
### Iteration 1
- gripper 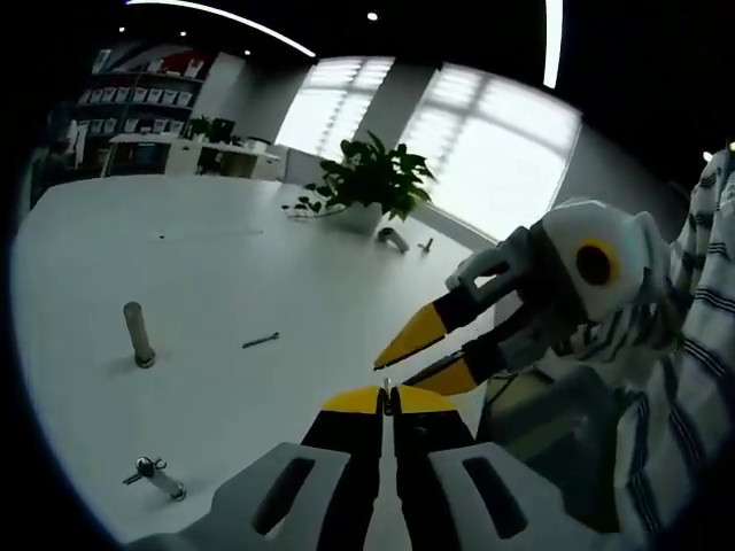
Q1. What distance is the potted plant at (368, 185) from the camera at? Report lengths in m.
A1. 0.79 meters

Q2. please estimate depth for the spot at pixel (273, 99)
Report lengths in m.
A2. 3.39 meters


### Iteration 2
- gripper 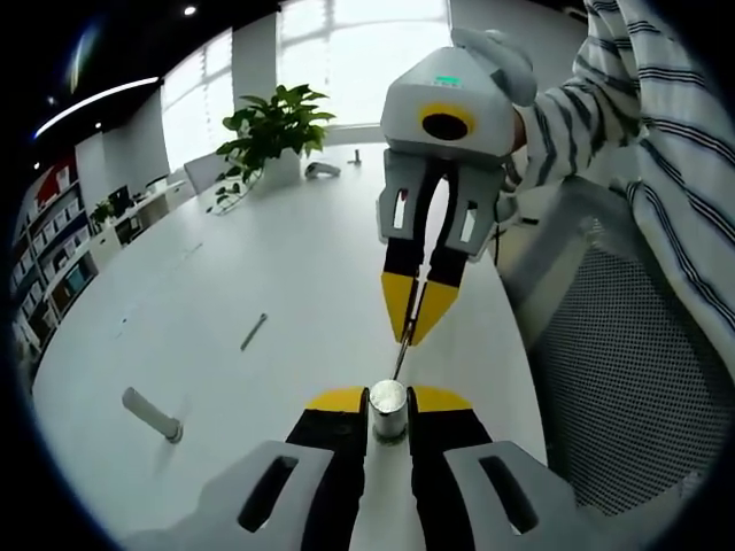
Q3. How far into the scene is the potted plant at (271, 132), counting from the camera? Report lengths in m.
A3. 0.61 meters

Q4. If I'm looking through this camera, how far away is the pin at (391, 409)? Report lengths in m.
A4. 0.11 meters

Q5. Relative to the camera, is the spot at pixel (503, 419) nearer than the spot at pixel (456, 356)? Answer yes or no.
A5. yes

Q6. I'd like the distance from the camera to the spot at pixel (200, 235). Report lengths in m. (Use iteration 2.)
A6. 0.46 meters

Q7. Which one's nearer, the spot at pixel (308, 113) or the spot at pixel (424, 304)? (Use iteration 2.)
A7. the spot at pixel (424, 304)

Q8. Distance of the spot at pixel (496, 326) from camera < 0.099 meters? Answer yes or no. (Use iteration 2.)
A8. no

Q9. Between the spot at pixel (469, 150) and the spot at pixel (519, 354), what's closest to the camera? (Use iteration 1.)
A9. the spot at pixel (519, 354)

